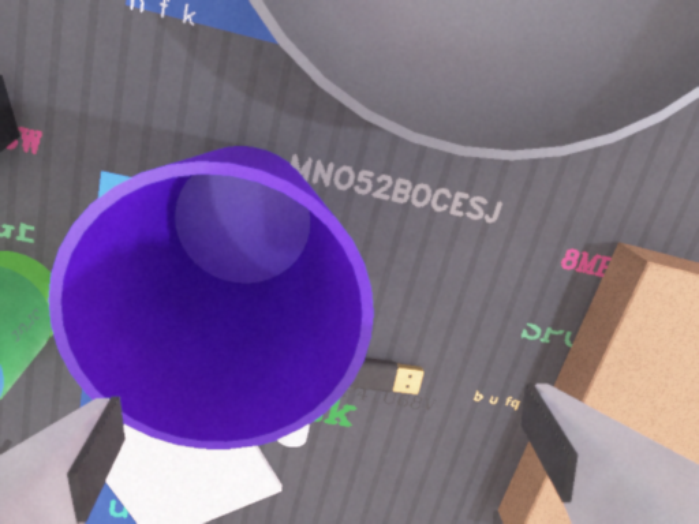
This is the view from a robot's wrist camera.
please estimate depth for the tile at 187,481 Maybe 288 mm.
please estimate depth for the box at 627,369 Maybe 258 mm.
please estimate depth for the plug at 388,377 Maybe 272 mm.
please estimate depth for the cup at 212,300 Maybe 237 mm.
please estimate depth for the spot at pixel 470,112 Maybe 211 mm.
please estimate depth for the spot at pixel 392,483 Maybe 302 mm.
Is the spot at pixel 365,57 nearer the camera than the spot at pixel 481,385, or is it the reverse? The spot at pixel 365,57 is closer to the camera.
